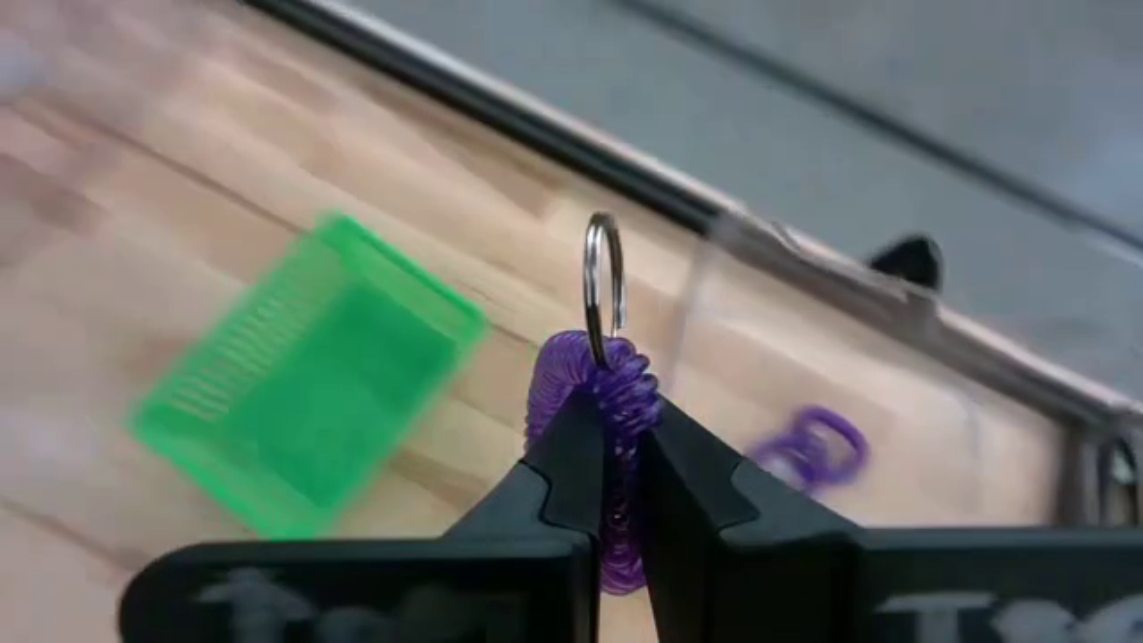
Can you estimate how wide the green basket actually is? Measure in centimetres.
15.3
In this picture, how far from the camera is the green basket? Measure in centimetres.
35.3
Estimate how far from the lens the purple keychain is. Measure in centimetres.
9.6
